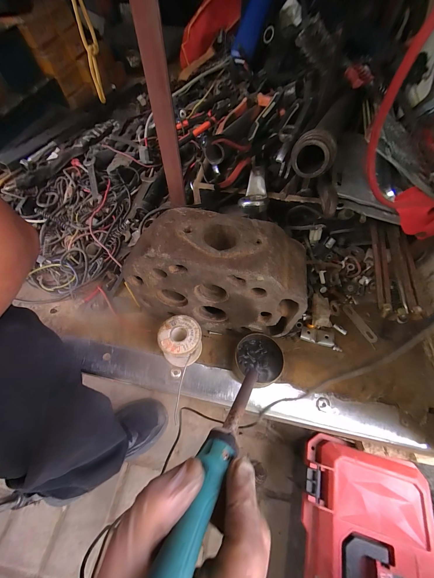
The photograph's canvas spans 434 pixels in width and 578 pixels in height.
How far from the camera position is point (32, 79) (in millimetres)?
589

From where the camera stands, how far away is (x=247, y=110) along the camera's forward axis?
42.8cm

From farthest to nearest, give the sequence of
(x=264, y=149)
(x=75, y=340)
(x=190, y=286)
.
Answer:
(x=264, y=149) > (x=75, y=340) > (x=190, y=286)

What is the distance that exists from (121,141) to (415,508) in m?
0.881

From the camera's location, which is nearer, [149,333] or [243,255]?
[243,255]

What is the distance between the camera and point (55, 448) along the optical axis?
27.1 cm

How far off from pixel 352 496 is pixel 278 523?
0.666ft

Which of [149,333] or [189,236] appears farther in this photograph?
[149,333]

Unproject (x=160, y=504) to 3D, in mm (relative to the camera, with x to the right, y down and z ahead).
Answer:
(-30, 115, 118)

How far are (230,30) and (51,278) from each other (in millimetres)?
858

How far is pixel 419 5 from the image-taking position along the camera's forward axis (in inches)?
18.37

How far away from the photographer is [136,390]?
0.577 metres

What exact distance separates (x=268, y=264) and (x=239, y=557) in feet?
0.616

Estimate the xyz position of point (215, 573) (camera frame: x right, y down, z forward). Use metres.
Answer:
(-0.001, 0.135, 0.104)

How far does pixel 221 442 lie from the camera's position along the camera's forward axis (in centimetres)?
15.6

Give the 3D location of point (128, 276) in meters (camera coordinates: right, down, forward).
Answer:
(-0.099, -0.015, 0.246)

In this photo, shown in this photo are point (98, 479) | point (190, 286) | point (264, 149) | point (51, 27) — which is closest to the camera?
point (190, 286)

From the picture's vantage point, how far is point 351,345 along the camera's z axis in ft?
1.049

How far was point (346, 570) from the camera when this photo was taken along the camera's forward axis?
0.299 meters

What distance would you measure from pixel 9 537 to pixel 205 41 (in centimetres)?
142.6

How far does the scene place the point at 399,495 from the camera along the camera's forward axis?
13.50 inches

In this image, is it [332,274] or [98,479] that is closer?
[332,274]

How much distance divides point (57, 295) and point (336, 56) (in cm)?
63.6
